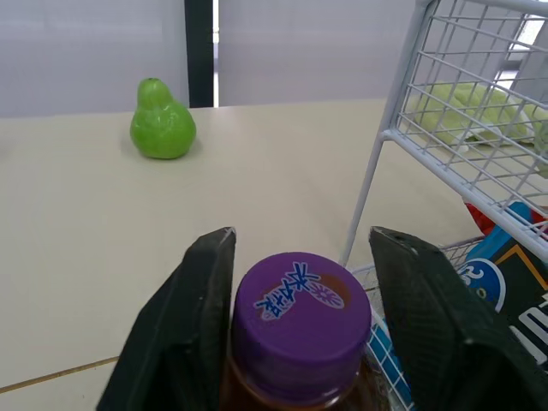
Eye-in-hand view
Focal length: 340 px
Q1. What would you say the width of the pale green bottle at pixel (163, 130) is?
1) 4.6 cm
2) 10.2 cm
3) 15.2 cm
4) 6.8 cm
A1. 4

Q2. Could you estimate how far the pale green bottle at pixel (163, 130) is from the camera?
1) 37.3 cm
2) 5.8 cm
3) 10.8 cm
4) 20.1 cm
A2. 1

